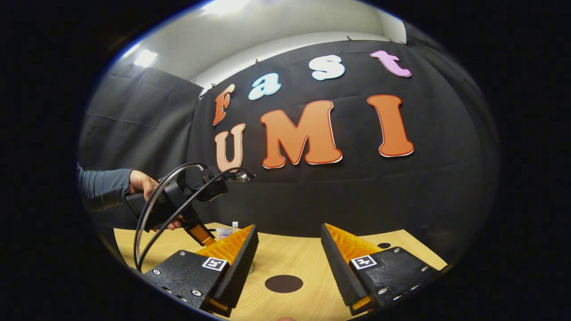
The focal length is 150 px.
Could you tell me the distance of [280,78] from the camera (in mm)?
665

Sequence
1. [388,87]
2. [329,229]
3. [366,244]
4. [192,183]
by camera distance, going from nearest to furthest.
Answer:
[366,244], [329,229], [388,87], [192,183]

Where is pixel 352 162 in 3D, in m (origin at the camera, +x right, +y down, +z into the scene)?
(0.238, -0.009, 0.491)

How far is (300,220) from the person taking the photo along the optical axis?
1.883ft

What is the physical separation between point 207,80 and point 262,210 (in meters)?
1.656

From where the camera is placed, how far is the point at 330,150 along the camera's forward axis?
52.4cm

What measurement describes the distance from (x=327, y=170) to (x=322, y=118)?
0.781 ft

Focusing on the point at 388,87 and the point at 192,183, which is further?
the point at 192,183

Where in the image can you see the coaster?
(283,283)

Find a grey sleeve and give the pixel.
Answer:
(100,185)

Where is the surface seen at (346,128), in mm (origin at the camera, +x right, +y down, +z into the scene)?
(224, -156, 500)

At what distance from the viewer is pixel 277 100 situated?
65.5 centimetres

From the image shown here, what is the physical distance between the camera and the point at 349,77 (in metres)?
0.494

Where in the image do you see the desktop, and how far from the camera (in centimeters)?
(392, 240), 34.8 centimeters

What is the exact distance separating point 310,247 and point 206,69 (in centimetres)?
251.0

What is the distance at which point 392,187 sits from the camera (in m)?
0.422

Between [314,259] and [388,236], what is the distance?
0.331 metres

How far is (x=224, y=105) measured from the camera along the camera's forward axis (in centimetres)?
87.5

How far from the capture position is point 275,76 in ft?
2.258

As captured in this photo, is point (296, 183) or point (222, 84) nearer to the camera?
point (296, 183)
